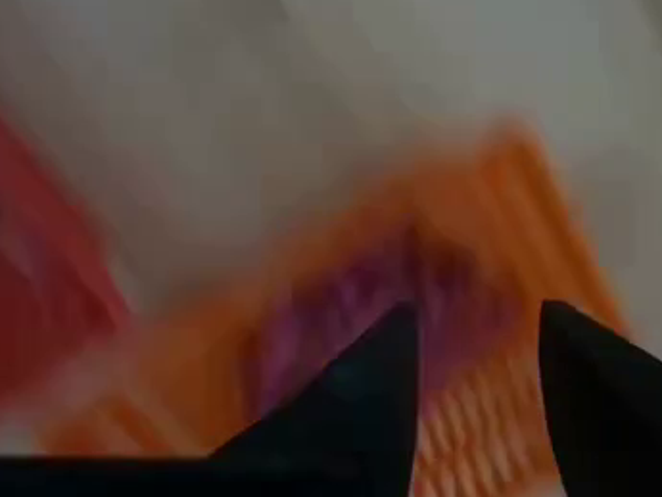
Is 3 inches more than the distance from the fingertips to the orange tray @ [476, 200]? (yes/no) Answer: no
